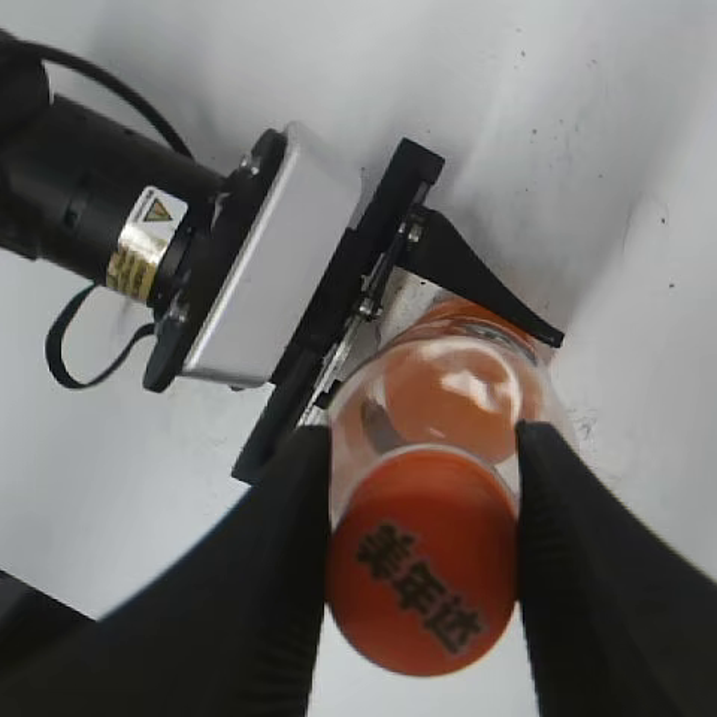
If the bottle at pixel [424, 474] shifted slightly right in the frame, would the horizontal distance between the bottle at pixel [424, 474] and the label at pixel [156, 215] shrink? Format: JSON
Answer: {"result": "no"}
If a sideways scanning beam hits the bottle at pixel [424, 474] after the label at pixel [156, 215], is it travelling toward the left or right? Format: JSON
Answer: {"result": "right"}
If the camera fired its flash, would the label at pixel [156, 215] catch less of that light than the cap at pixel [421, 560]? Format: JSON
Answer: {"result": "yes"}
Is `depth(the label at pixel [156, 215]) - depth(the bottle at pixel [424, 474])` positive or negative? Format: JSON
Answer: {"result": "positive"}
